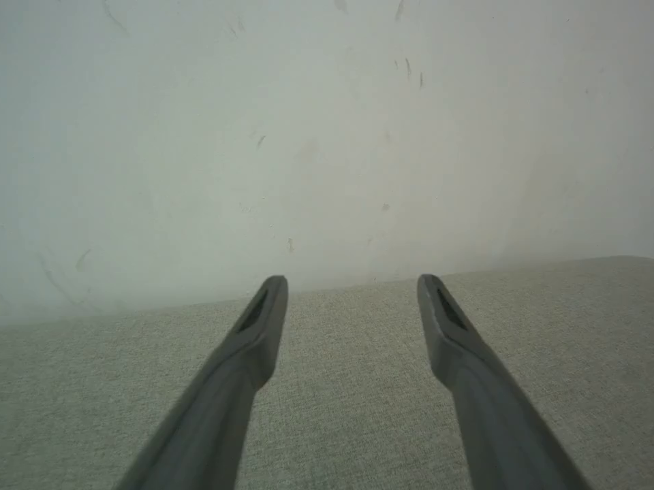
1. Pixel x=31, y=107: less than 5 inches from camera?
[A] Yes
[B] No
B
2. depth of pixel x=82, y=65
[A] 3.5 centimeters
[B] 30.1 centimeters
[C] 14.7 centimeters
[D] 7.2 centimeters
B
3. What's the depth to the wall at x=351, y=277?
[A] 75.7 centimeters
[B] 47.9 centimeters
B
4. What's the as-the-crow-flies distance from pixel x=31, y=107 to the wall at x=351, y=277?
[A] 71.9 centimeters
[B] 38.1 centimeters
B
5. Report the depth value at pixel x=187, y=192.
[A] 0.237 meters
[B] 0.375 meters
B
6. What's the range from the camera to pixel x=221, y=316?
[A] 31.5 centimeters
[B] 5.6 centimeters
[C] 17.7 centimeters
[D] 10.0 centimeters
A
